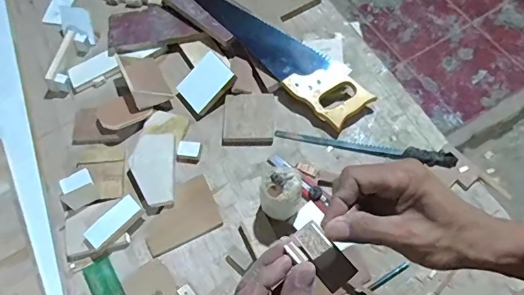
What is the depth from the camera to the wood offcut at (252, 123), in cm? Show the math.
Edges: (222, 120), (276, 120)
Physical size across the line of sight: about 10.0 cm
Size in the image = 276 - 222 = 54 px
Focal length: about 420 px
Depth = focal length * physical size / size in the image = 420 * 10.0 / 54 = 77.8 cm
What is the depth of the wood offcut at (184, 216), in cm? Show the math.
Edges: (145, 239), (216, 203)
Physical size across the line of sight: about 13.9 cm
Size in the image = sqrt((216 - 145)^2 + (239 - 203)^2) = 80 px
Depth = focal length * physical size / size in the image = 420 * 13.9 / 80 = 73.0 cm
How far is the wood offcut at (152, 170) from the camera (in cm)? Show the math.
Edges: (152, 134), (152, 207)
Physical size across the line of sight: about 12.9 cm
Size in the image = 207 - 134 = 73 px
Depth = focal length * physical size / size in the image = 420 * 12.9 / 73 = 74.2 cm
